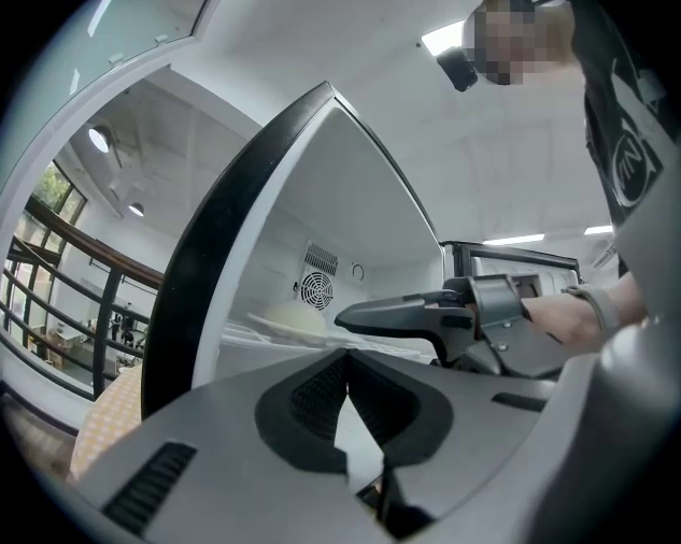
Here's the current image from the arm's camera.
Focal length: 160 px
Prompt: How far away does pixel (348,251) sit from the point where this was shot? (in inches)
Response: 16.1 inches.

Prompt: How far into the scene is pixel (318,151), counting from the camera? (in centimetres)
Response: 17.6 centimetres.

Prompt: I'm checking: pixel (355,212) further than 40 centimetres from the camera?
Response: No.

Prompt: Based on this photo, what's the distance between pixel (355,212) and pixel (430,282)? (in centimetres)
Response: 22.8 centimetres.

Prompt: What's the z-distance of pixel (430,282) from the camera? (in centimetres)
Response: 34.0 centimetres.

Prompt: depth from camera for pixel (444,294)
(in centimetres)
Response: 12.0 centimetres.

